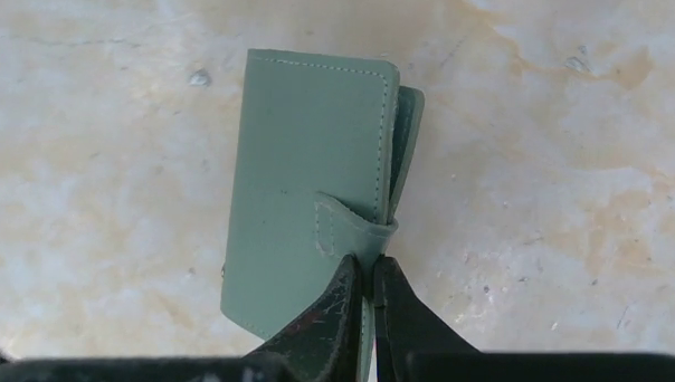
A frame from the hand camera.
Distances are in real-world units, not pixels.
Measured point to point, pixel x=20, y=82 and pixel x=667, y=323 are 0.323 m apart.
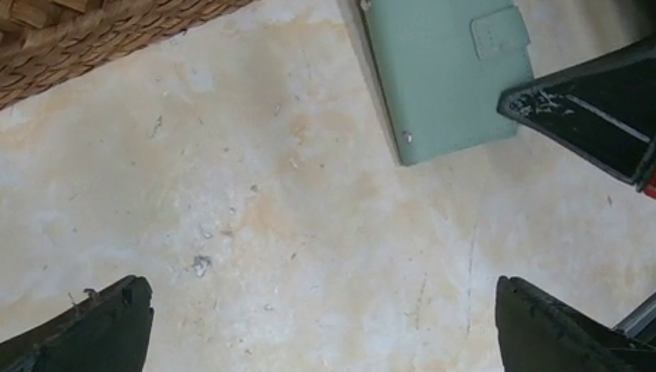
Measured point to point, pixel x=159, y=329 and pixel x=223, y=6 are 0.141 m apart.
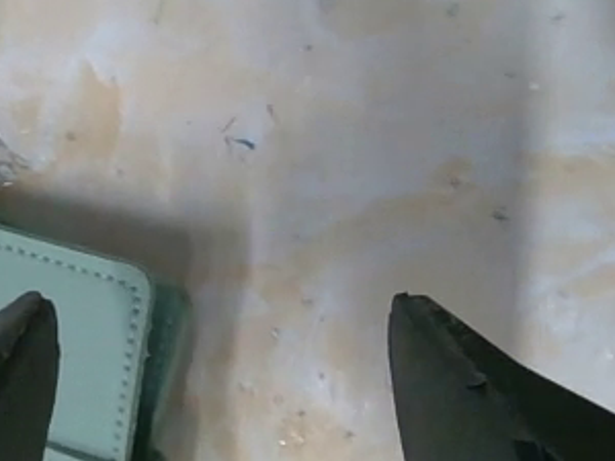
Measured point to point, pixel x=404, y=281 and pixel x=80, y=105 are 0.079 m apart.
